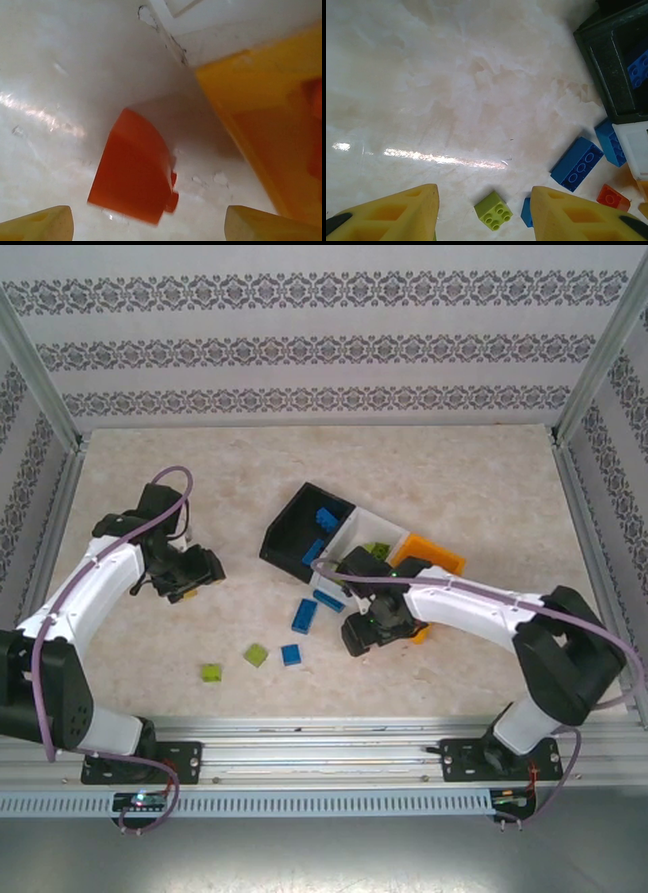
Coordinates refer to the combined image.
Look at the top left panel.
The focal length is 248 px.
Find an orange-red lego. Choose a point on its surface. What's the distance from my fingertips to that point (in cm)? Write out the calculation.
Where the fingertips would meet: at (149, 217), depth ≈ 9.3 cm
Orange-red lego: at (132, 169), depth ≈ 8.7 cm
Forward = object depth - fingertip depth = 8.7 - 9.3 = -0.6 cm
Right of the fingertips ≈ -0.6 cm
Down from the fingertips ≈ -2.0 cm
Straight-line distance = √(forward² + right² + down²) = √((-0.6)² + (-0.6)² + (-2.0)²) = 2.2 cm
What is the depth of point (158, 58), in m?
0.105
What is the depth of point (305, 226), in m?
0.072
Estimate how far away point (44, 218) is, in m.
0.079
